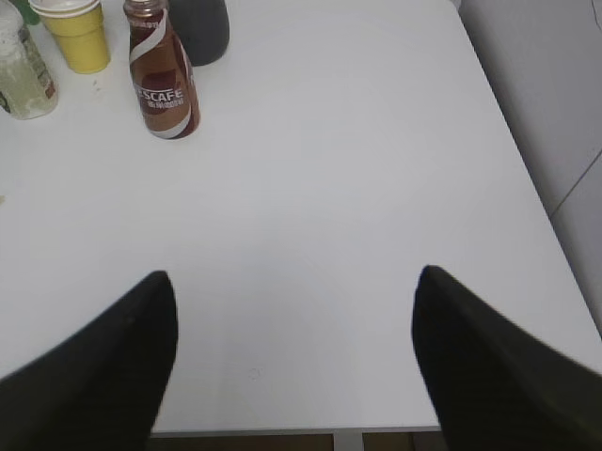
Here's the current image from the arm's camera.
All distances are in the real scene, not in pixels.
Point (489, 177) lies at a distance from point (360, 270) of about 0.178 meters.
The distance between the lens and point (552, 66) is 0.476 meters.
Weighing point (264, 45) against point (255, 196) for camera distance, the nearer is point (255, 196).
